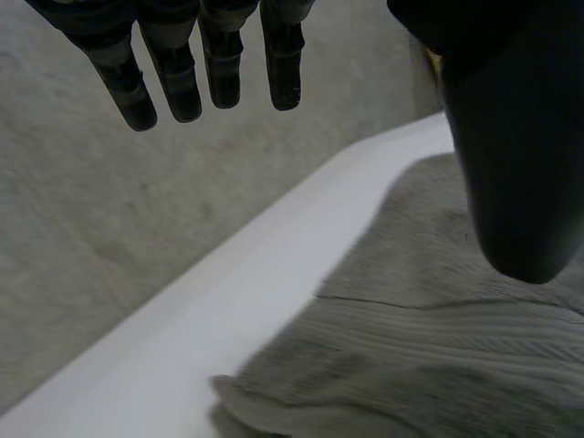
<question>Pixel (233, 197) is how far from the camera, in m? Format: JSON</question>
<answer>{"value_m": 0.726}</answer>
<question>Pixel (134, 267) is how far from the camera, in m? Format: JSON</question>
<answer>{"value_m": 0.599}</answer>
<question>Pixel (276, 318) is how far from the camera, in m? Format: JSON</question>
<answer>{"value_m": 0.370}</answer>
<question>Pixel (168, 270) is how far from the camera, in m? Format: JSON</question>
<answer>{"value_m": 0.632}</answer>
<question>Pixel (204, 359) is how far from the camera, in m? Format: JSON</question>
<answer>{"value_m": 0.364}</answer>
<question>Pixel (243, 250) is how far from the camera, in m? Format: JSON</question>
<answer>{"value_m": 0.608}</answer>
